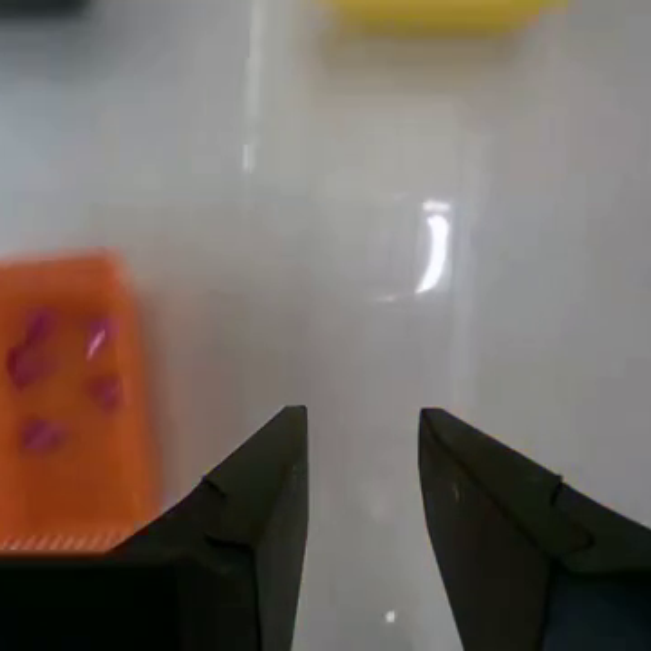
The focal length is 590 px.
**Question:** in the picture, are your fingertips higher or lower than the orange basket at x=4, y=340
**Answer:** lower

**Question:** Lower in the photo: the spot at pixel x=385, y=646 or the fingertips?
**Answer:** the spot at pixel x=385, y=646

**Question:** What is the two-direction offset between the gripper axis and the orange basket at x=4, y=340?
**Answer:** 6.7 inches left, 2.0 inches down

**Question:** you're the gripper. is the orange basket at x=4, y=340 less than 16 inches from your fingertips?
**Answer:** yep

